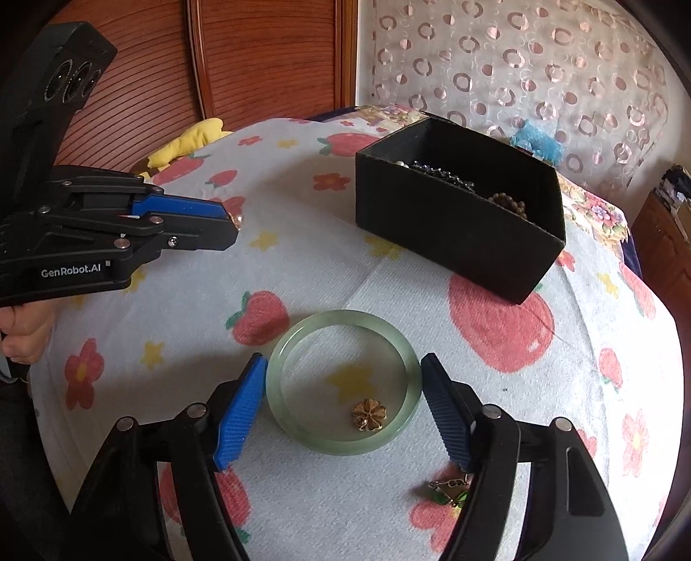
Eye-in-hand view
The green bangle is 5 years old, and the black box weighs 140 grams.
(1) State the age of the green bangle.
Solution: The green bangle is 5 years old.
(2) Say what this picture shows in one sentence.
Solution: A gripper holds a pale green bangle over a table covered with a fruit-and-flower print cloth, with a black box of jewelry behind it.
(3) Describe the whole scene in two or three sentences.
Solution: A table is spread with a white cloth printed with red fruit, flowers and yellow stars, and an open black box holding beaded jewelry sits on it. In front, a gripper with blue pads holds a pale green ring-shaped bangle, with small ornaments lying nearby, while a second gripper held by a hand reaches in from the left. Behind are wooden panels and a sheer curtain with a circle pattern.
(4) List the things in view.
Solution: Two grippers, green bangle, black box, beaded jewelry, gold flower ornament, small green ornament, printed tablecloth, curtain, wooden panels, hand
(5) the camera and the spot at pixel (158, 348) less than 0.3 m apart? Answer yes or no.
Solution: yes
